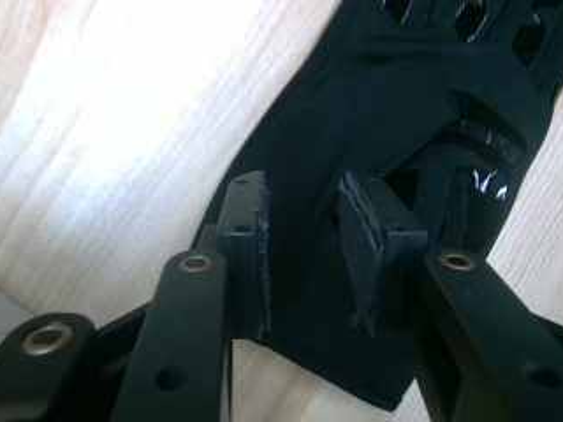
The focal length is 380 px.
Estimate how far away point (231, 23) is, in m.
0.16
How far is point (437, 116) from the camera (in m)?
0.15
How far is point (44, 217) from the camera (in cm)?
14.6
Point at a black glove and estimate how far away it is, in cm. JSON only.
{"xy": [416, 101], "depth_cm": 14.6}
